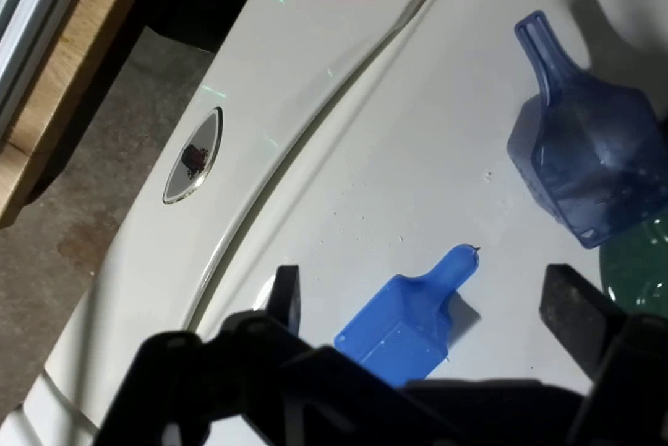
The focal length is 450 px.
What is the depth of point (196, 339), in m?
0.112
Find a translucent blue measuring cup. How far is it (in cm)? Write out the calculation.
Position in the image: (589, 150)
Edges: (518, 23), (634, 224)
Apparent size = √((634 − 518)² + (224 − 23)²) = 232 px
Real size ≈ 12.9 cm
Depth = focal length × real size / apparent size = 450 × 12.9 / 232 = 25.0 cm
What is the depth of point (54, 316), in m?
1.377
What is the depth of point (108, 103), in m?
1.199
